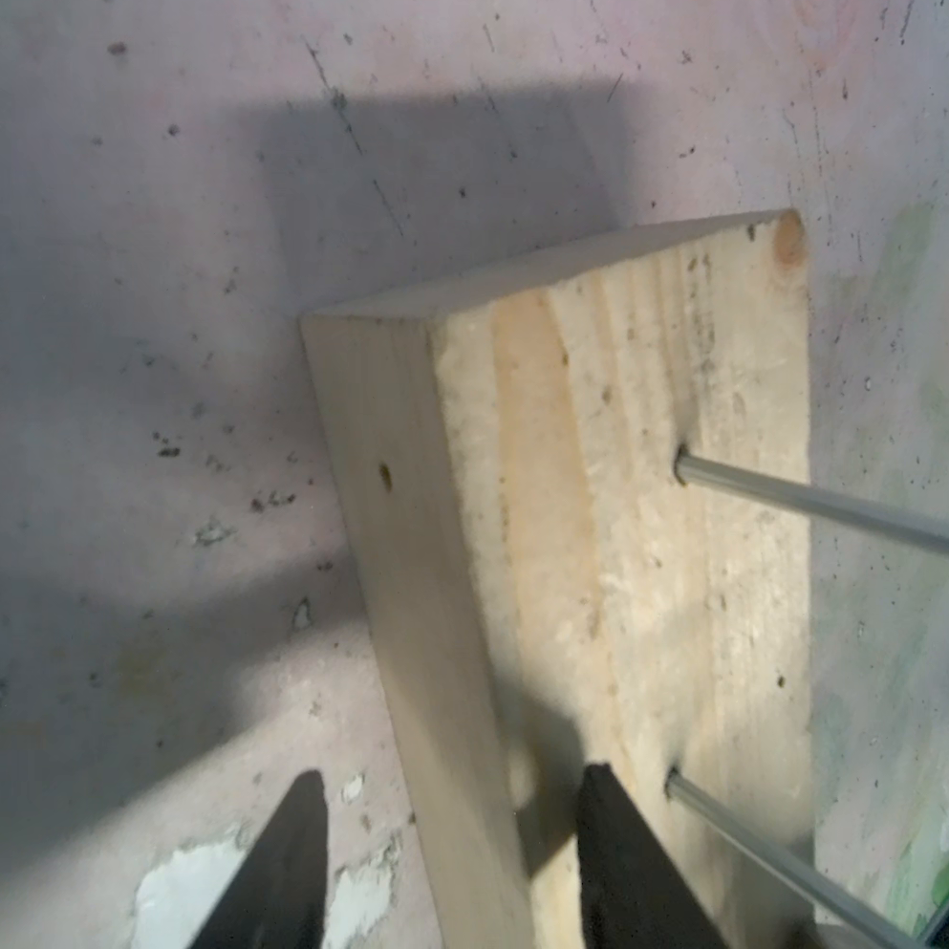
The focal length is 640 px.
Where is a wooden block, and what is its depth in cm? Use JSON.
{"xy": [588, 600], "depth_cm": 9.1}
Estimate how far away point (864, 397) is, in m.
0.220
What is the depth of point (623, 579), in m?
0.095
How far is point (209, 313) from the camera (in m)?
0.095
